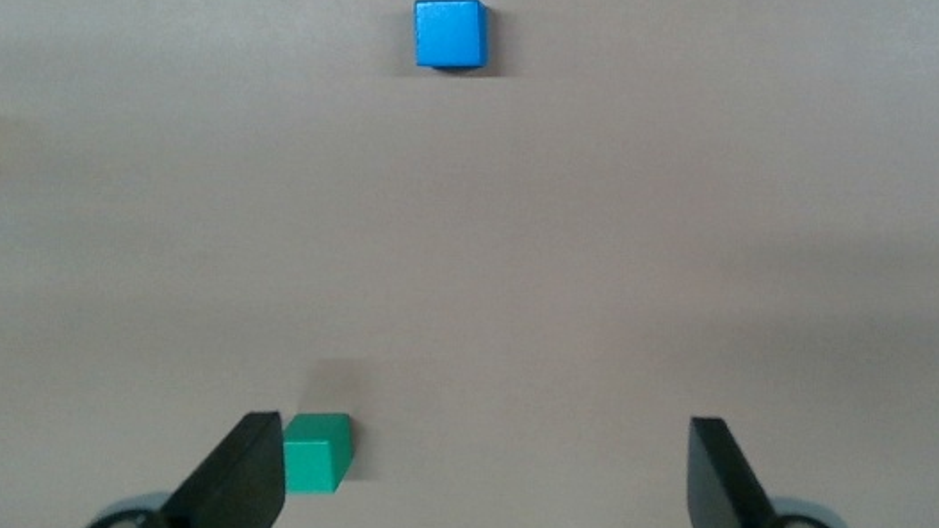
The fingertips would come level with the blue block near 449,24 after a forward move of 375 millimetres.
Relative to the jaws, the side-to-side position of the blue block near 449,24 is 53 millimetres left.
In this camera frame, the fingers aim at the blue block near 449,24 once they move up.
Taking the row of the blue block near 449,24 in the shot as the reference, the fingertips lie below it.
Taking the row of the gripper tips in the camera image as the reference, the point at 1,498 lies below it.
